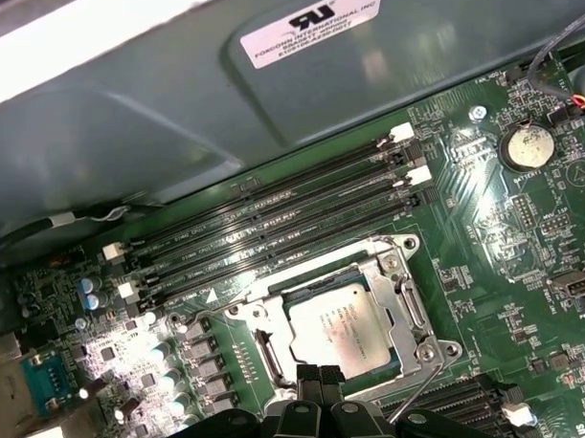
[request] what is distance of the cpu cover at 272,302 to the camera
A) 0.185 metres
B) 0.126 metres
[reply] A)
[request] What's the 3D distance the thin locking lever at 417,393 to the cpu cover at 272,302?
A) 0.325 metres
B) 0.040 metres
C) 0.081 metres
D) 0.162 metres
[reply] C)
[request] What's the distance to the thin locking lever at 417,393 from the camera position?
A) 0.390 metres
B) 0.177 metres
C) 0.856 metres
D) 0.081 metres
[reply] B)
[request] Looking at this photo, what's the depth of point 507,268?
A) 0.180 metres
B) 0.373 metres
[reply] A)
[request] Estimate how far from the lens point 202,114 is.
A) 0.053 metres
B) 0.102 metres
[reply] B)
